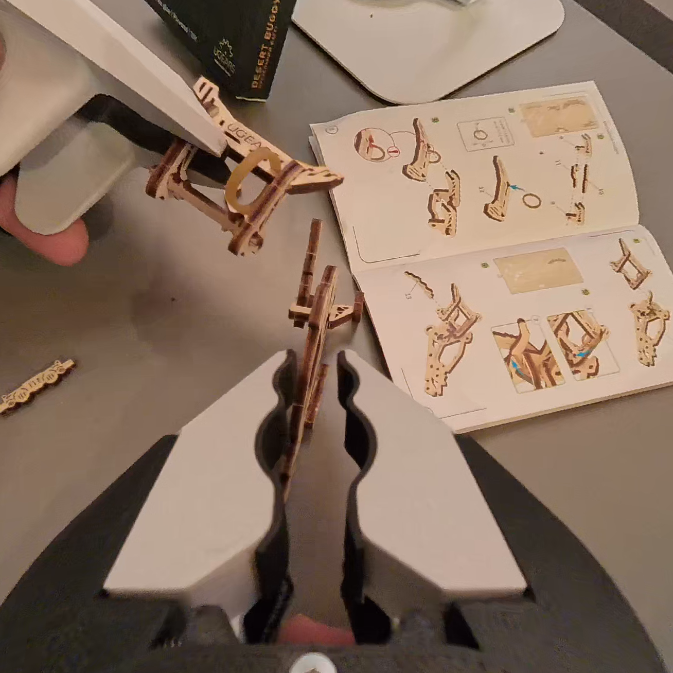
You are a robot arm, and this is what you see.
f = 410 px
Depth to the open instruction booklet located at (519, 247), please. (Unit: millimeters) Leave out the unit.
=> 225
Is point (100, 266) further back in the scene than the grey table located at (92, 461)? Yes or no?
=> Yes
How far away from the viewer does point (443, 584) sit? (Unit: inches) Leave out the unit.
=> 2.3
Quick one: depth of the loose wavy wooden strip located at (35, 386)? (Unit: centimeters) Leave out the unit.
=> 16.0
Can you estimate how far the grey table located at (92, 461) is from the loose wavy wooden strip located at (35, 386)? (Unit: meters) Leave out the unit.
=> 0.039
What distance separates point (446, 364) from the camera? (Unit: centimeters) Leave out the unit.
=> 18.4
